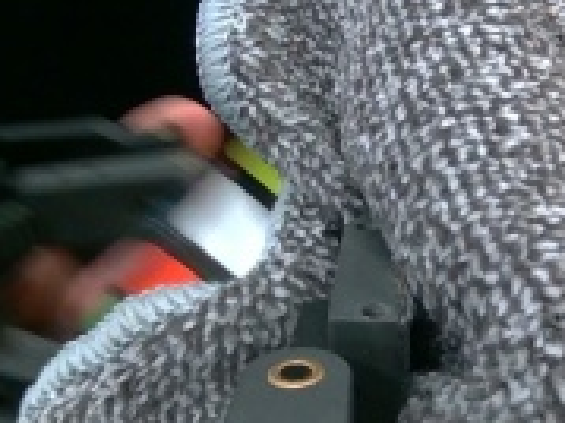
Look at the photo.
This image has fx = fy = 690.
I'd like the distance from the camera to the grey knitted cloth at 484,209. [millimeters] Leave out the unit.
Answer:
74
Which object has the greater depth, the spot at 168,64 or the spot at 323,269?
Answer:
spot at 168,64
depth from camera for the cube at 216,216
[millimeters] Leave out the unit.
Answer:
188
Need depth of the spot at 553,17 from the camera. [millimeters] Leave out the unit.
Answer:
102
